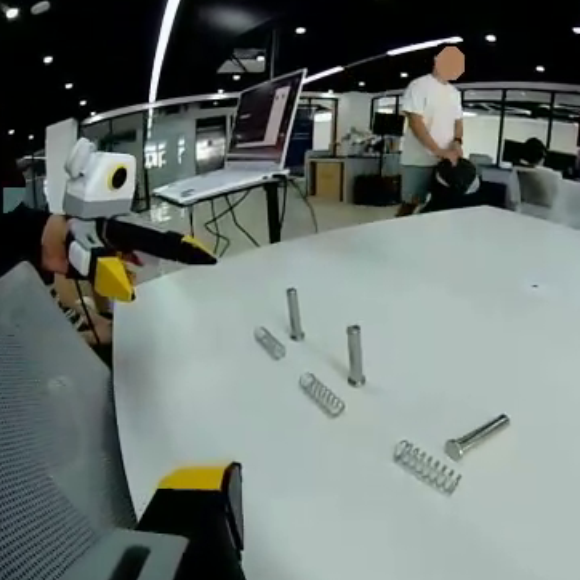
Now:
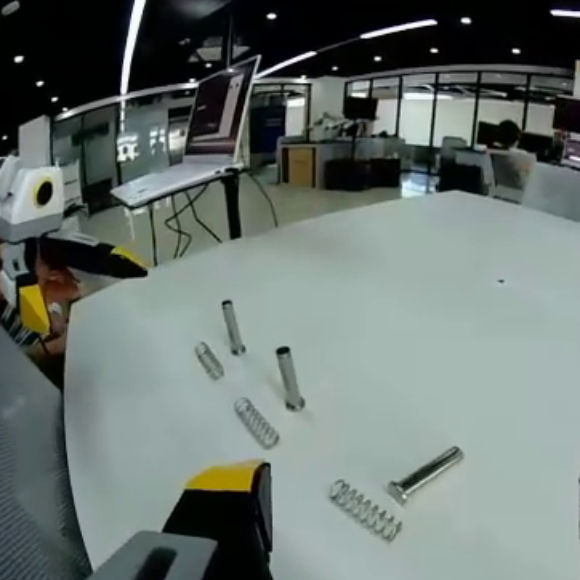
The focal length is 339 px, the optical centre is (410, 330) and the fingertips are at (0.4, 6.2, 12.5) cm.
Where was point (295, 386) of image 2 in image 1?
[359, 363]
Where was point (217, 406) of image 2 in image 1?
[280, 381]
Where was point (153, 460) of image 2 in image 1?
[215, 431]
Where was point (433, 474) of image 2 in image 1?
[485, 433]
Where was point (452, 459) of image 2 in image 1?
[501, 422]
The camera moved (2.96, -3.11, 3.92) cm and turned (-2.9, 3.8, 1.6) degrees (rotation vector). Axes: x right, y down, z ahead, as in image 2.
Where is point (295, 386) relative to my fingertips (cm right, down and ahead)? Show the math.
Match in image 1: (359, 363)
Lens distortion: too large to triangulate
Depth ≈ 26.5 cm
Right of the camera ≈ -9.4 cm
Down from the camera ≈ 4.6 cm
From the fingertips = (right, down, depth) − fingertips = (-9.4, 4.6, 26.5) − (0.4, 6.2, 12.5) = (-9.8, -1.6, 14.0) cm
Between the fingers? no
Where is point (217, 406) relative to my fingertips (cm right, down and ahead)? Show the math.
Match in image 1: (280, 381)
Lens distortion: too large to triangulate
Depth ≈ 26.8 cm
Right of the camera ≈ -17.7 cm
Down from the camera ≈ 6.9 cm
From the fingertips = (right, down, depth) − fingertips = (-17.7, 6.9, 26.8) − (0.4, 6.2, 12.5) = (-18.1, 0.7, 14.3) cm
Between the fingers? no
